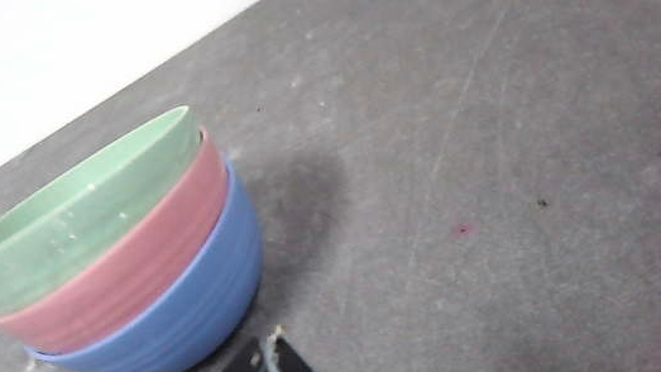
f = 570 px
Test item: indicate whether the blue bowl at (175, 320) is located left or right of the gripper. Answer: left
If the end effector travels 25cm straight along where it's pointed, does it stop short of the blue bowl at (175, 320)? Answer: Nope
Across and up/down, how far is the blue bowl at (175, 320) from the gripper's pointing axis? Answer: Left 4.2cm and down 5.7cm
